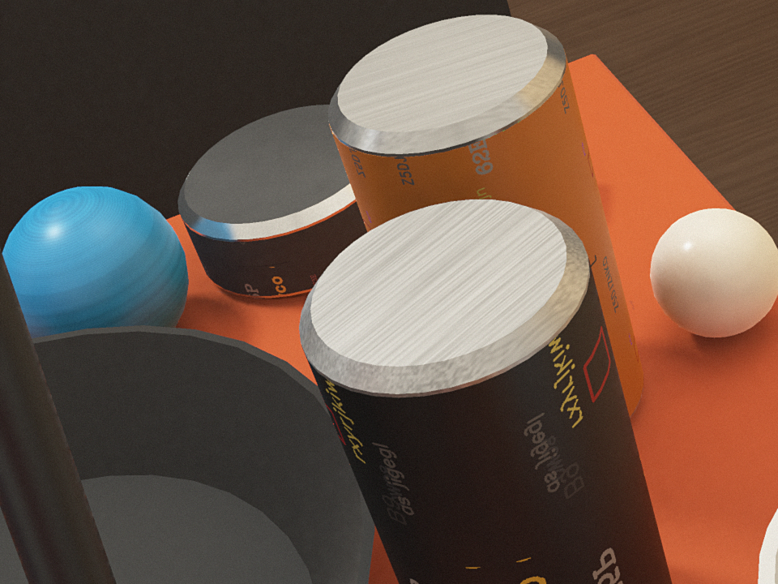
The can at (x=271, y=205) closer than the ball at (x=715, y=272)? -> No.
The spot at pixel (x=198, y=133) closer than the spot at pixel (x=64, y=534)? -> No.
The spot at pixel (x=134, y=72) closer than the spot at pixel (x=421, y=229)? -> No.
